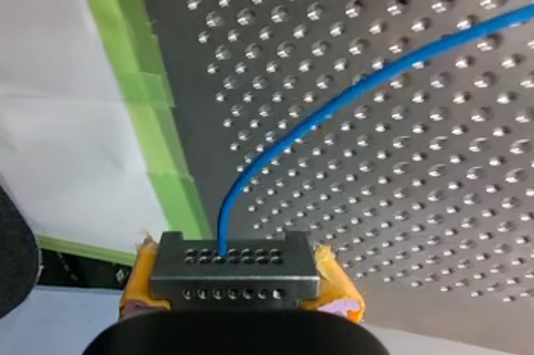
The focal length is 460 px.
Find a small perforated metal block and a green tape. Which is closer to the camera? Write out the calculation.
Small perforated metal block: pixel (265, 277), depth ≈ 11.1 cm
Green tape: pixel (84, 250), depth ≈ 53.8 cm
Comparison: 11.1 < 53.8
Closer: small perforated metal block
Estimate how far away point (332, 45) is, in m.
0.25
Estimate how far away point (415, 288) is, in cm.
35.3
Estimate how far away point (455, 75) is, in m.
0.23
